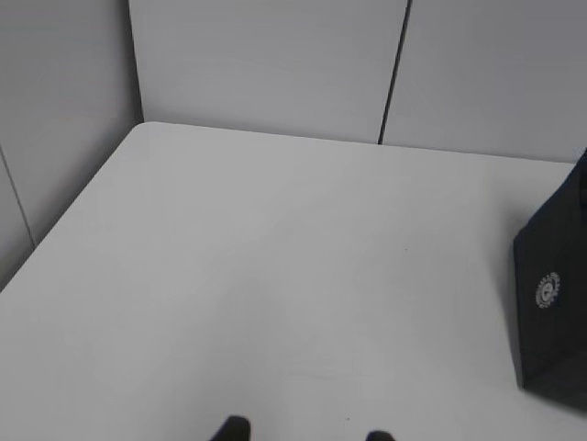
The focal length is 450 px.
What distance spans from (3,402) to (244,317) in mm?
200

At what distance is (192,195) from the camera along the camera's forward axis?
1.901 ft

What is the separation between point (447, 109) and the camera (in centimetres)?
68.9

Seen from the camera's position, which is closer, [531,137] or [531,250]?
[531,250]

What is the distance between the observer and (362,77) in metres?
0.67

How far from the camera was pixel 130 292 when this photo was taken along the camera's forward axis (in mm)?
446

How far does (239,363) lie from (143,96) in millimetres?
503

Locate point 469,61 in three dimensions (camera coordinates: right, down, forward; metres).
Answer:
(0.248, -0.203, 0.643)

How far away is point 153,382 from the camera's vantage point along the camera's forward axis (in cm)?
37.2

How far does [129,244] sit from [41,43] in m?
0.24

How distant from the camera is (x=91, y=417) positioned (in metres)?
0.35

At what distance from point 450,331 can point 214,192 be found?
1.073 feet

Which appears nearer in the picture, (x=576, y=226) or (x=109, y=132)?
(x=576, y=226)

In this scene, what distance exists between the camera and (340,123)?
72.3cm

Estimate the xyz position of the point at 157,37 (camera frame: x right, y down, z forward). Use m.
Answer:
(-0.201, -0.248, 0.672)

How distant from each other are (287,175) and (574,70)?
426mm

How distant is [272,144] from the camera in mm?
698

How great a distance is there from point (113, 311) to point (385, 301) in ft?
0.87

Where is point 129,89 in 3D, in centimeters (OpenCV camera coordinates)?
(-26.6, -18.8, 73.9)

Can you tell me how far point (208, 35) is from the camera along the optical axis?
66.2 centimetres
